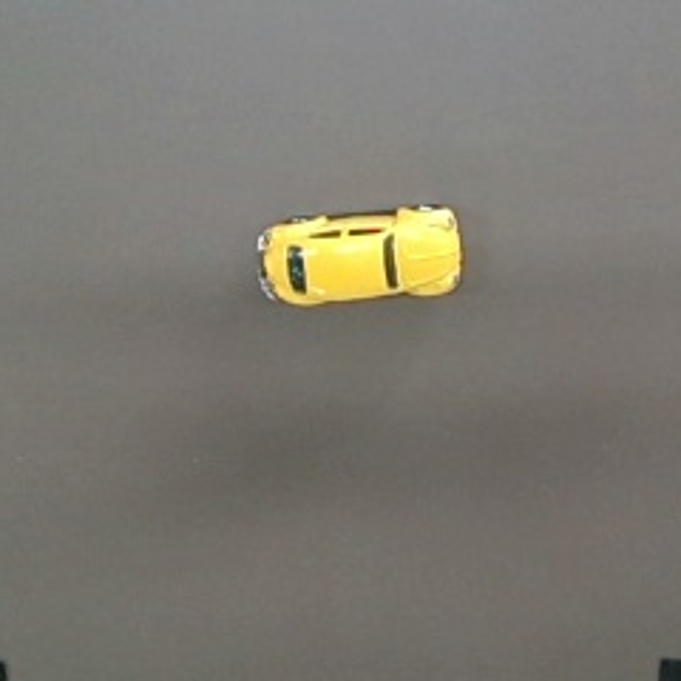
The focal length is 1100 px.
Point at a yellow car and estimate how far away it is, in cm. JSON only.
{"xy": [356, 256], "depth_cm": 57.9}
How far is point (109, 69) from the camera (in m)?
0.589
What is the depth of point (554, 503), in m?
0.645
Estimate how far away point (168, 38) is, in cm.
58.6
